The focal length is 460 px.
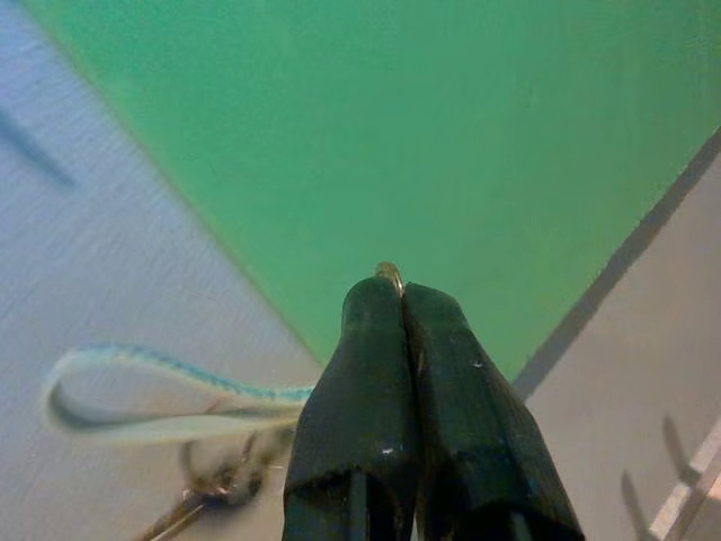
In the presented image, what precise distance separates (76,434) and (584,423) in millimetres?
323

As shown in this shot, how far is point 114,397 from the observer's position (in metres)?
0.121

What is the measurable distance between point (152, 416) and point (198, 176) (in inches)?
2.67

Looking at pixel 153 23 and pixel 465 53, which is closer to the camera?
pixel 153 23

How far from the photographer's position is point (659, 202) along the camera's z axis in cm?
27.8

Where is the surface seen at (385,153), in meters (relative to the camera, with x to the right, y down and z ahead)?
(0.007, -0.037, 0.145)

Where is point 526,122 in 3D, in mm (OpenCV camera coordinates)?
(62, -57, 176)

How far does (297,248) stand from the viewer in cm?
13.8

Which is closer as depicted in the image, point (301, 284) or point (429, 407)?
point (429, 407)

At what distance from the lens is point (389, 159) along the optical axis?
14.6 cm

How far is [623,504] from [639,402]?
0.448 ft

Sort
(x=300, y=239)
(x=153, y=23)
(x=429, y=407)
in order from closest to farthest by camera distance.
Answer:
(x=429, y=407) → (x=153, y=23) → (x=300, y=239)

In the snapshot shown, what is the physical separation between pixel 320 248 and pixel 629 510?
51.0cm

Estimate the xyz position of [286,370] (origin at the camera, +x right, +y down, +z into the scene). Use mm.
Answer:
(-25, 32, 149)

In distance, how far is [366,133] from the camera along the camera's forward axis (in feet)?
0.455

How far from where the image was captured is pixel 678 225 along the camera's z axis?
0.320 meters

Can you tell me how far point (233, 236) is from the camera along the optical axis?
5.00 inches

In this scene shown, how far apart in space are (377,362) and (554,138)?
0.159 meters

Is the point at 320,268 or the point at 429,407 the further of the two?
the point at 320,268

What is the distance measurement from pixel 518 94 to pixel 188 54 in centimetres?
11.7

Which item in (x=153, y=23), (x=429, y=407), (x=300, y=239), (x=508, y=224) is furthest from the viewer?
(x=508, y=224)

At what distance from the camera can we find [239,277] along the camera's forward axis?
0.132 meters

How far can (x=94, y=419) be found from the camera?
0.119 metres
